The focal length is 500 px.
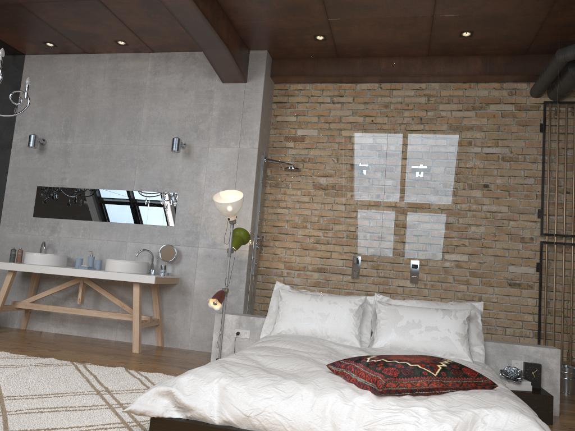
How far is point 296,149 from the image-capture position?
4.71 m

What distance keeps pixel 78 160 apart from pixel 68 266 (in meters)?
1.25

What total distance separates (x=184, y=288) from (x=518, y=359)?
3329mm

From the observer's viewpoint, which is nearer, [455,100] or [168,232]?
[455,100]

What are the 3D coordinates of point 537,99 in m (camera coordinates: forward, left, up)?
(4.30, -2.15, 1.00)

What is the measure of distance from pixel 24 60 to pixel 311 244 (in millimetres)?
4527

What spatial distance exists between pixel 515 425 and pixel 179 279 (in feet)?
13.2

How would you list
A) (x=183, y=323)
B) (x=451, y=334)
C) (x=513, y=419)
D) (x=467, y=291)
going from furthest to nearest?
1. (x=183, y=323)
2. (x=467, y=291)
3. (x=451, y=334)
4. (x=513, y=419)

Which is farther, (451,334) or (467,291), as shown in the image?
(467,291)

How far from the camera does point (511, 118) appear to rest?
4.32 metres

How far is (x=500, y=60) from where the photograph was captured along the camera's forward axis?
14.5 feet

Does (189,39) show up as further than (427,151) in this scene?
Yes

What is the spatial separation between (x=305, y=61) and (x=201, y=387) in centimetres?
342

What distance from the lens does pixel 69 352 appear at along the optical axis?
4.64m

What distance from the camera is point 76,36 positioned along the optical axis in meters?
5.66

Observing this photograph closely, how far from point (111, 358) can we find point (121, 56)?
356 centimetres

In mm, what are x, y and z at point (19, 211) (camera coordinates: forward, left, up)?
(6026, 3245, 51)

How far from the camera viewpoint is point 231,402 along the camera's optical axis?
7.45 ft

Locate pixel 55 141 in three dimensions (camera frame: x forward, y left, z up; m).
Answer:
(6.04, 2.82, 0.90)

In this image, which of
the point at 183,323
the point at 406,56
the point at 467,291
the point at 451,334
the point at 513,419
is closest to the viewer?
the point at 513,419

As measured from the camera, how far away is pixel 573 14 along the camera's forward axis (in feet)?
14.4

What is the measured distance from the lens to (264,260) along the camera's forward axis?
15.2ft

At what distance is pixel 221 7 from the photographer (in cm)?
473
